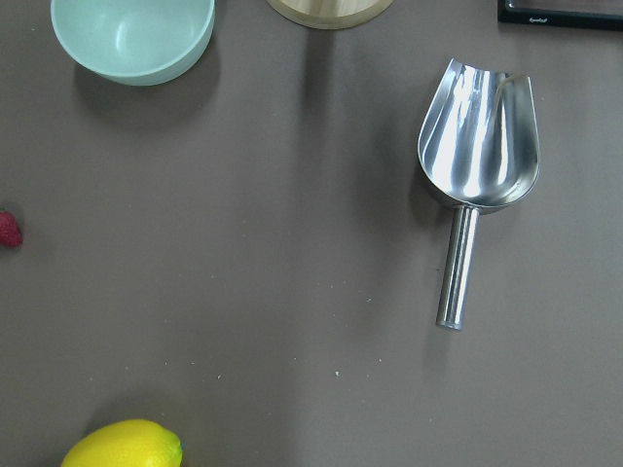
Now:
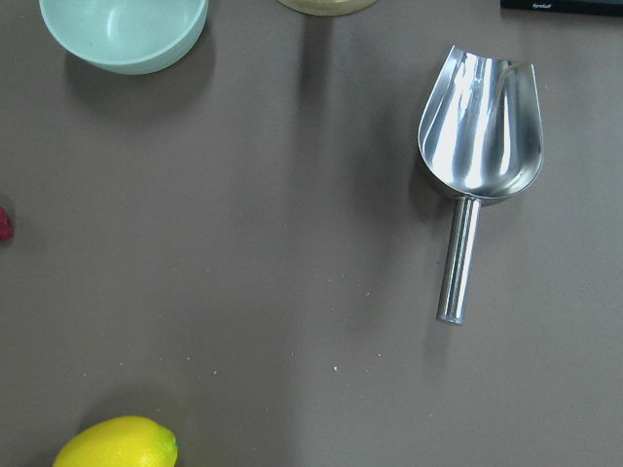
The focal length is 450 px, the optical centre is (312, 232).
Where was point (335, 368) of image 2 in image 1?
[337, 373]
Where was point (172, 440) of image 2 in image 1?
[177, 443]
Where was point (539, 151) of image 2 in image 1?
[536, 160]
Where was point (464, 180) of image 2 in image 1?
[463, 189]
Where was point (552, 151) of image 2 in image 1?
[549, 160]
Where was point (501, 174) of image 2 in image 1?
[499, 183]
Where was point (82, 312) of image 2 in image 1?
[89, 318]
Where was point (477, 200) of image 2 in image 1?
[475, 209]
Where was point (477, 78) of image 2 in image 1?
[475, 89]
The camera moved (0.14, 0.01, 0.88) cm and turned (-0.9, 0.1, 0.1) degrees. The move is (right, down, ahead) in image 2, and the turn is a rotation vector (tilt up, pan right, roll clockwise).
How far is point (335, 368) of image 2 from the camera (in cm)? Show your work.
Same point in image 1: (337, 373)
Lens distortion: small
Without the rotation = (337, 373) rotated by (0.9, -0.1, -0.1) degrees = (336, 365)
Parallax in y = 365 - 368 = -3 px, too small to triangulate
Depth by eye ≈ 36.4 cm
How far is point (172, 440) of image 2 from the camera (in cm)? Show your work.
Same point in image 1: (177, 443)
Lens distortion: small
Without the rotation = (177, 443) rotated by (0.9, -0.1, -0.1) degrees = (177, 435)
Parallax in x = 177 - 172 = 5 px, too small to triangulate
Depth by eye ≈ 33.1 cm
